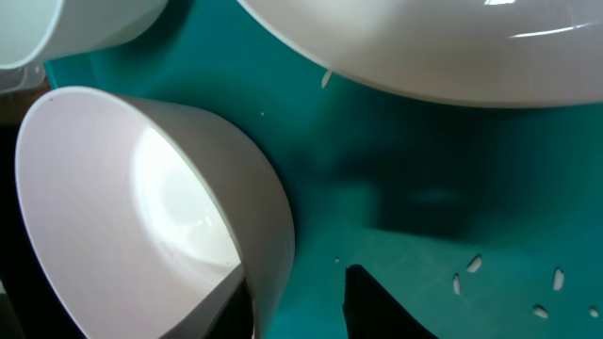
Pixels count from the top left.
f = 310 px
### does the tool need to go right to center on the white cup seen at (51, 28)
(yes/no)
no

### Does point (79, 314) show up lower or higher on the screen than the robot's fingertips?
lower

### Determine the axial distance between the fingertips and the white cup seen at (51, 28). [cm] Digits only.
2.2

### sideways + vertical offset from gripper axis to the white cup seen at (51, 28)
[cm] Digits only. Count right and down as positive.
(-7.0, -7.1)

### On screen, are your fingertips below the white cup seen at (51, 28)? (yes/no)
yes

